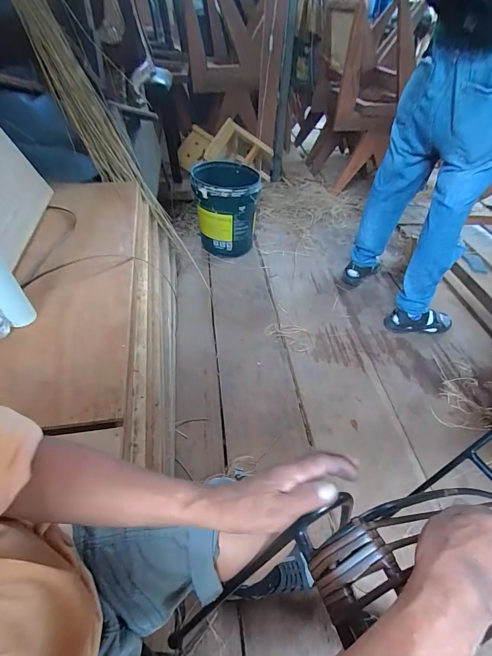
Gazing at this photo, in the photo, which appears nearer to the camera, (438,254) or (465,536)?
(465,536)

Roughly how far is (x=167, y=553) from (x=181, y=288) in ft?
4.077

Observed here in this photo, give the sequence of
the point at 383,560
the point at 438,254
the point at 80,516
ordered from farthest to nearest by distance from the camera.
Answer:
1. the point at 438,254
2. the point at 80,516
3. the point at 383,560

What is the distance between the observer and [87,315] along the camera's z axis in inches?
35.09

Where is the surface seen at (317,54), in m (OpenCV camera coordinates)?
(0.430, -1.466, 2.135)

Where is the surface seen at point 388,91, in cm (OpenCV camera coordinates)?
(90.6, -140.1, 227.3)

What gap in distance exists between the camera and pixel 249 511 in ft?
0.886

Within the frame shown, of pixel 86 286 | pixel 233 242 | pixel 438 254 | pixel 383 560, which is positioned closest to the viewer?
pixel 383 560

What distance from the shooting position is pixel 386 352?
4.105ft

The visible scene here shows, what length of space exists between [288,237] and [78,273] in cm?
115.0

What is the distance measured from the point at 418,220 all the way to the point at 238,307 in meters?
1.347

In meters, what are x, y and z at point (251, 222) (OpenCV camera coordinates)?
(0.047, -0.460, 1.668)

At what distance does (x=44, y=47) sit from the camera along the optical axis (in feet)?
4.532

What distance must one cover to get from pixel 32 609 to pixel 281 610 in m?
0.596

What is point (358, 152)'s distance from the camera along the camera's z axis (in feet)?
7.455

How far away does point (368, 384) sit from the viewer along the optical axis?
1.065 metres

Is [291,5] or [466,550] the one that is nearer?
[466,550]

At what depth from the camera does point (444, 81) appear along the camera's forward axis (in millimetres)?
1029

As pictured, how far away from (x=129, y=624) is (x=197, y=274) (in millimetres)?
1364

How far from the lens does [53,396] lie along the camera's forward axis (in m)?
0.693

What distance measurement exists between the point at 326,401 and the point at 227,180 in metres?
1.103

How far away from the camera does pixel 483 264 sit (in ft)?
5.307

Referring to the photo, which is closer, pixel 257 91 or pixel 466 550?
pixel 466 550
